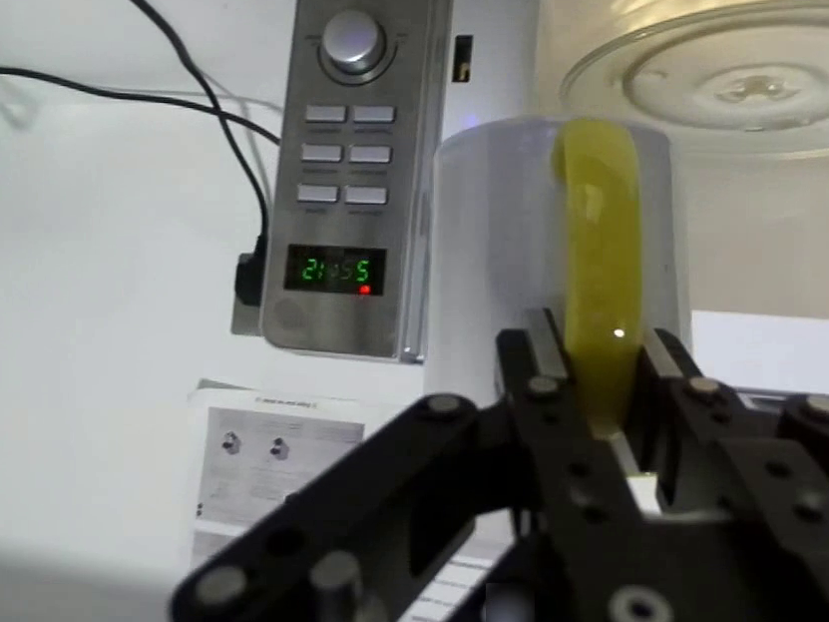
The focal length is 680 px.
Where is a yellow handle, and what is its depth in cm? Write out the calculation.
Position in the image: (604, 232)
Edges: (593, 119), (612, 431)
Size in pixels = √((612 - 593)² + (431 - 119)²) = 313 px
Actual size ≈ 7.2 cm
Distance = focal length × actual size / size in pixels = 680 × 7.2 / 313 = 15.6 cm
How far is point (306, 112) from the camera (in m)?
0.37
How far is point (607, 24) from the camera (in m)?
0.41
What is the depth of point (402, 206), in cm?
35.1
